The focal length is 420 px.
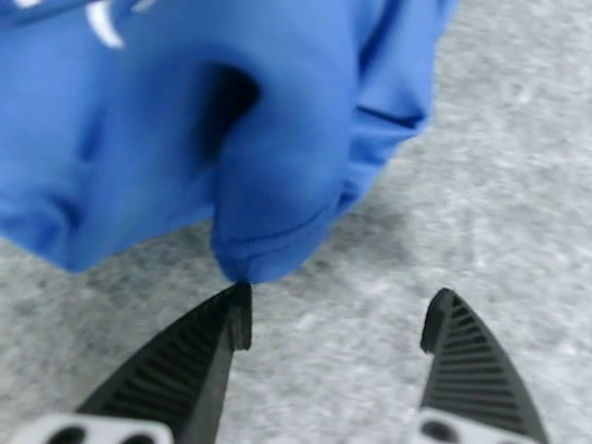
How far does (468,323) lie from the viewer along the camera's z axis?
0.102 metres

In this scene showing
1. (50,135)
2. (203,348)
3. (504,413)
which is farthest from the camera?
(50,135)

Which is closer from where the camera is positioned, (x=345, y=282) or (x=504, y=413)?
(x=504, y=413)

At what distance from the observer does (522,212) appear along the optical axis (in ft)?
0.489

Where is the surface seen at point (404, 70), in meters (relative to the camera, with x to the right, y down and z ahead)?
(0.038, -0.048, 0.139)

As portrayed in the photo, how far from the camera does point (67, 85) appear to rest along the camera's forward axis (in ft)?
0.451

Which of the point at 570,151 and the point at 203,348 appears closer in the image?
the point at 203,348

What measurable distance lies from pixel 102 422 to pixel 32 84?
0.372 ft

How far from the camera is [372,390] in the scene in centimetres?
14.6

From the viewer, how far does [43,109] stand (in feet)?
0.452

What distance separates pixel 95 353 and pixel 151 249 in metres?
0.042

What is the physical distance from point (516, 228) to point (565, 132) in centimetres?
3.9

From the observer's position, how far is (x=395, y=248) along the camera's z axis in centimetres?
15.0

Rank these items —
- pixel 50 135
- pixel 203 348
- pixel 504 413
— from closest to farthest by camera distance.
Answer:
pixel 504 413, pixel 203 348, pixel 50 135

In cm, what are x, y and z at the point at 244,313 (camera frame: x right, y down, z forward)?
(-1.2, 2.6, 11.5)

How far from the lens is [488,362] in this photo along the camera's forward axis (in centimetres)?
9.0

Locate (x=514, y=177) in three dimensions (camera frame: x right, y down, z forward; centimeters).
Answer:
(8.0, -1.4, 15.0)

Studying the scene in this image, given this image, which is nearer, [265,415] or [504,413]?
[504,413]

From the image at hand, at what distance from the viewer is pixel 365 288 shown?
14.9 cm

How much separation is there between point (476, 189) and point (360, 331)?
6.6 centimetres

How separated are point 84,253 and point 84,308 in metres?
0.026

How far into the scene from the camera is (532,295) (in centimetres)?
14.6

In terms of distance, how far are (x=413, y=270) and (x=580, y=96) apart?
0.288 feet
